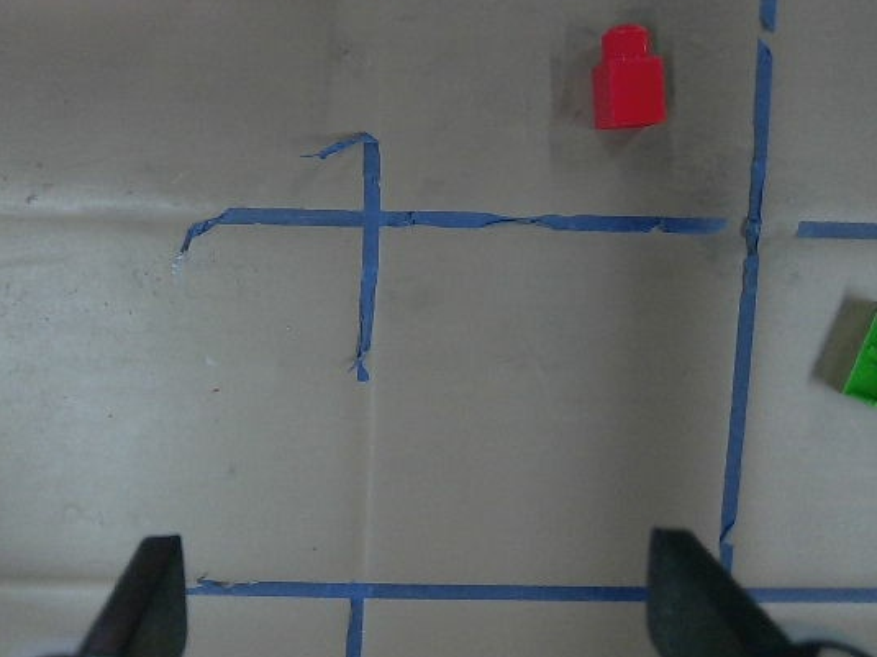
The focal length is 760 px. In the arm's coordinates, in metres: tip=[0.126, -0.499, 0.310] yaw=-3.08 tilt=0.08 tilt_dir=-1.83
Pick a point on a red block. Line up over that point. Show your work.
Red block: at (627, 77)
Where the gripper would land: (364, 349)
Error right in the image ≈ 0.152 m
Error up in the image ≈ 0.157 m
Image right, in the arm's axes = (cos(yaw), sin(yaw)) = (cos(-3.08), sin(-3.08)) = (-0.998, -0.062)
Image up, in the arm's axes = (-sin(yaw), cos(yaw)) = (0.062, -0.998)
Move = error right * image right + error up * image up = 0.152 * (-0.998, -0.062) + 0.157 * (0.062, -0.998) = (-0.142, -0.166) m
Goal = tip + move = (0.126, -0.499) + (-0.142, -0.166) = (-0.016, -0.665) m
Length of the move = sqrt((-0.142)^2 + (-0.166)^2) = 0.218 m
Lined up before the move (within 0.02 m)? 0.218 >= 0.02, so no
